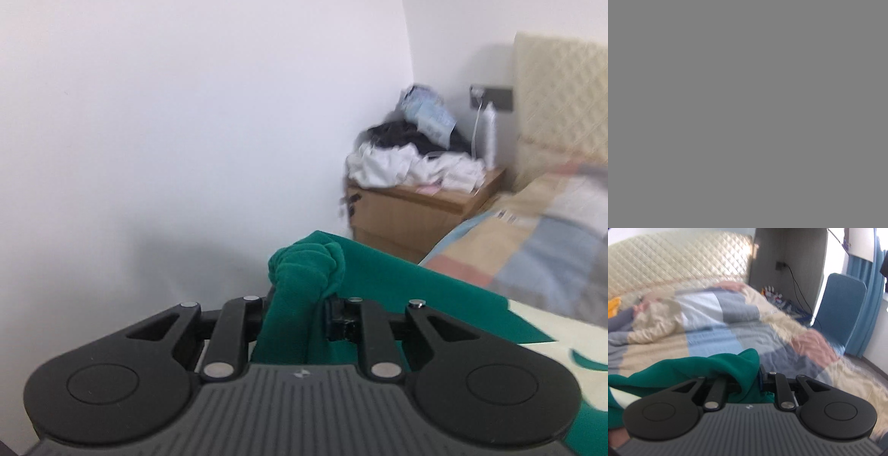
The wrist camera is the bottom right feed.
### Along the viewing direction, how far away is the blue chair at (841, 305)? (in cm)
80.5 centimeters.

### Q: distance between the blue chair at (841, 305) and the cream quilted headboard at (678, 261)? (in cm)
118.7 centimeters.

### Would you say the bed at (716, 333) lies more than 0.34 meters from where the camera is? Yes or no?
Yes.

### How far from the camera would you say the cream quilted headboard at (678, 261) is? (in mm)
623 millimeters.

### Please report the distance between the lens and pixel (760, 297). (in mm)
657 millimeters.

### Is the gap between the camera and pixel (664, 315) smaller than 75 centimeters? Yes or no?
Yes.

